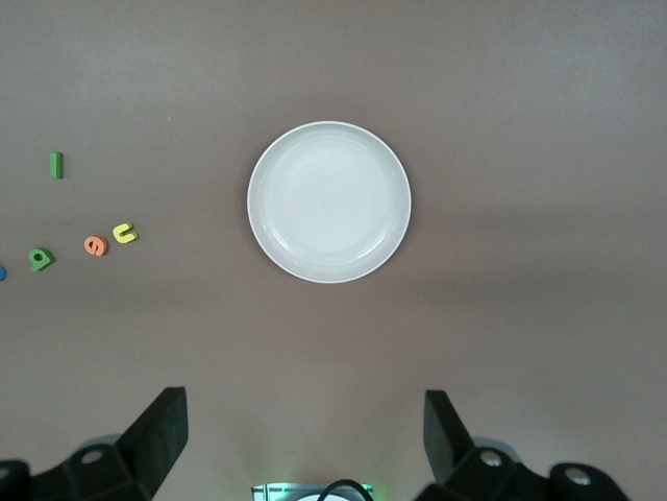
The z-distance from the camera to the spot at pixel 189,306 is 22 inches.
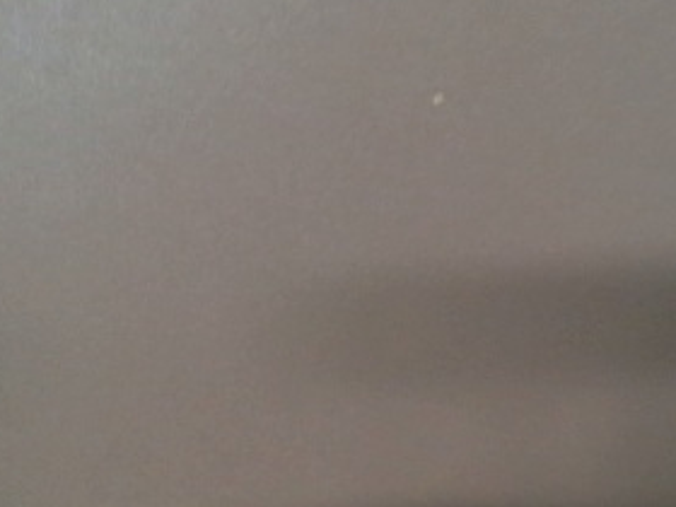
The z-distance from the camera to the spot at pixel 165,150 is 10 inches.
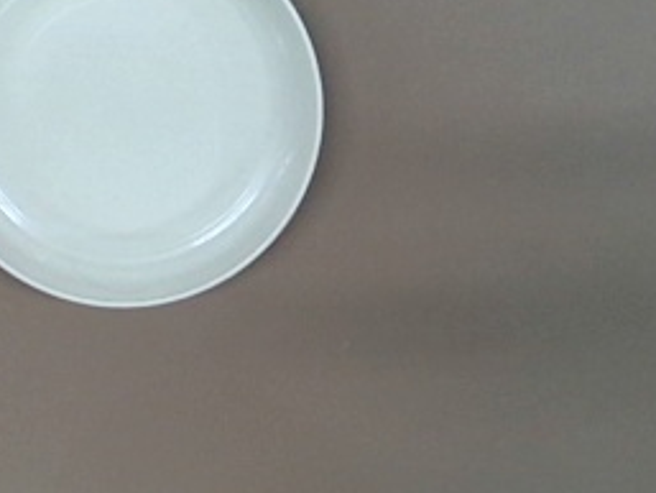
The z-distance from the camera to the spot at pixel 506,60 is 21 inches.
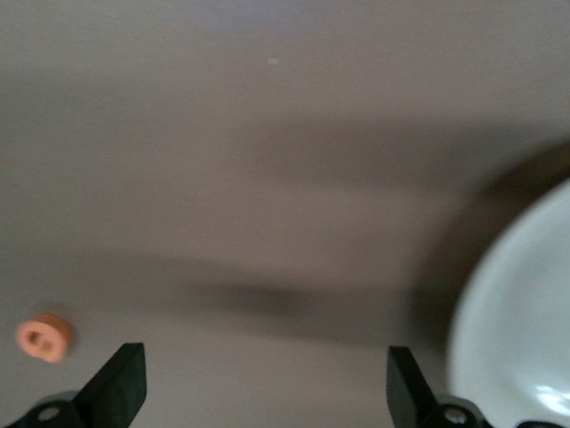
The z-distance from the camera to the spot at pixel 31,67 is 7 inches.
